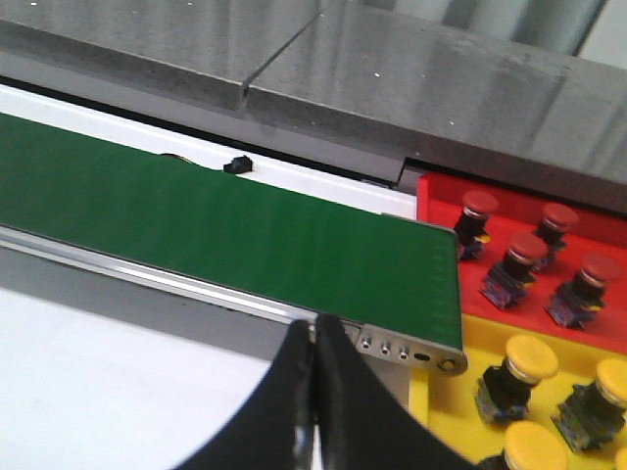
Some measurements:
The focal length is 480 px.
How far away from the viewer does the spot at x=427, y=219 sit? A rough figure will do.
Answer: 55 cm.
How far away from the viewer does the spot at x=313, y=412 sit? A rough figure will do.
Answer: 8 cm.
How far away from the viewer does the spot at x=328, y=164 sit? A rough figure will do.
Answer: 66 cm.
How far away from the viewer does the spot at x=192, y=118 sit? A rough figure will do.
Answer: 67 cm.
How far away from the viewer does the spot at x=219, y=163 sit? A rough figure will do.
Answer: 63 cm.
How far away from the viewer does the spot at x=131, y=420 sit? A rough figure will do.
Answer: 34 cm.
